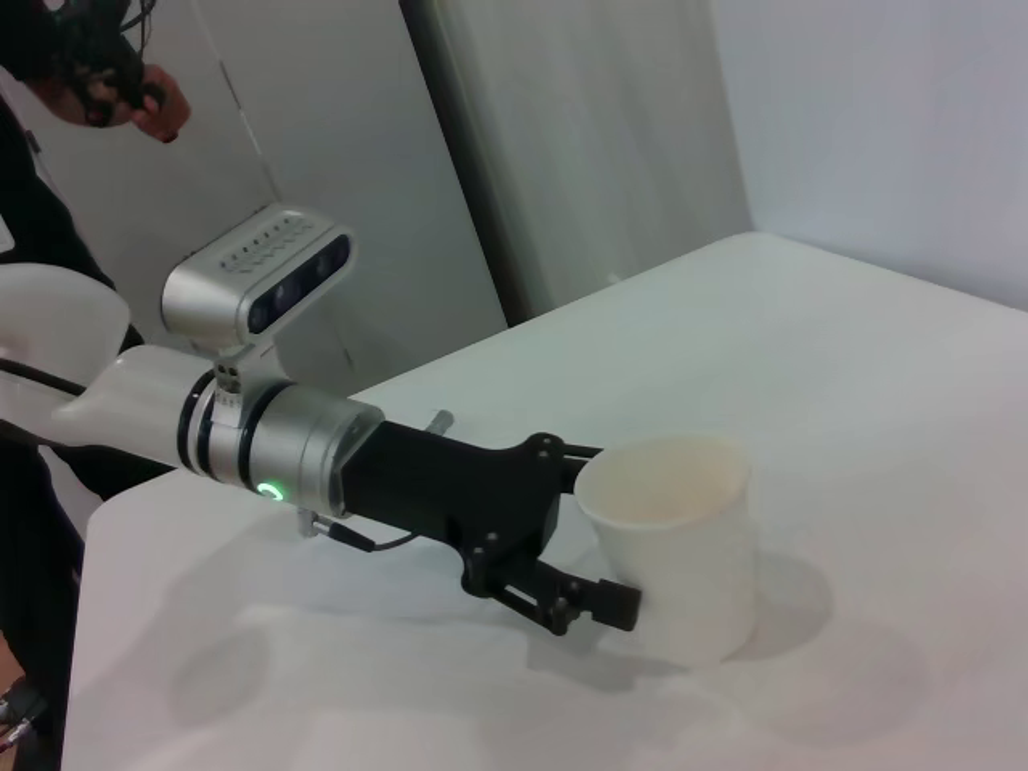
1 inch of clearance, enough for the cup? (yes/no)
Answer:
no
how long the cup in real life
Measure in inches.
Answer:
3.8 inches
